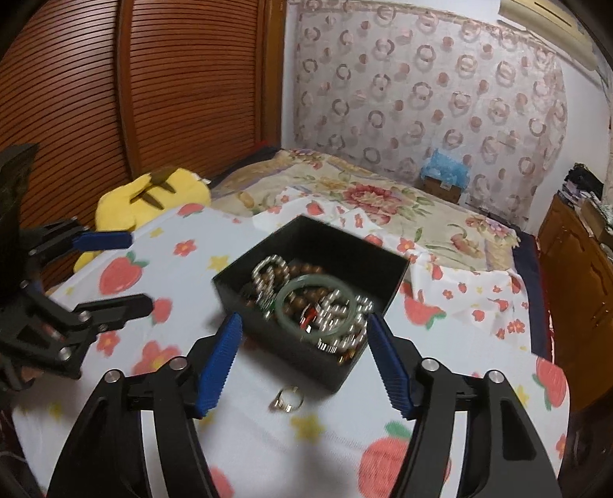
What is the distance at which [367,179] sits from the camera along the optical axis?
121.0 cm

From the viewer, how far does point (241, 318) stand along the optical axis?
0.621 feet

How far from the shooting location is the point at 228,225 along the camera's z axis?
1.139ft

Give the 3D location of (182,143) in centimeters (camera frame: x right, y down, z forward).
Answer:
(-50.1, -43.2, 81.9)

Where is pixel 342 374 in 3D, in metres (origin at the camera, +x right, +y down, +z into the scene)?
(0.023, 0.080, 0.139)

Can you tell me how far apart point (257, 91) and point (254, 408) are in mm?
1304

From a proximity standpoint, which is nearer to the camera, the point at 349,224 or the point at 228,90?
the point at 349,224

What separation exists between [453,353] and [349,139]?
79.59 inches

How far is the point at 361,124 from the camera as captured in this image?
1.78 m

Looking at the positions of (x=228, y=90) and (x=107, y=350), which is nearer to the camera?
(x=107, y=350)

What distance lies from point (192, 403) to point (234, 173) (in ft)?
3.56

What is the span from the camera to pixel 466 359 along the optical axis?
18.5 centimetres

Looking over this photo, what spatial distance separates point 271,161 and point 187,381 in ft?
3.95

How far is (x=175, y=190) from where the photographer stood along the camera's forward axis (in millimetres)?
600

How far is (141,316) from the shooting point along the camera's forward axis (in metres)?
0.13

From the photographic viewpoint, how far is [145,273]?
0.861 feet

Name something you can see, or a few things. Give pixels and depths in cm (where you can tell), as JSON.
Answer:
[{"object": "yellow plush toy", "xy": [149, 199], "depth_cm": 56.0}, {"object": "slatted wooden wardrobe", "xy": [109, 109]}, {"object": "green jade bangle", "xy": [284, 307]}, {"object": "gold ring", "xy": [286, 399]}, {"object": "black open box", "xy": [293, 352], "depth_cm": 16.2}]

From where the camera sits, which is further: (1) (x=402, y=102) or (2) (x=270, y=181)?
(1) (x=402, y=102)
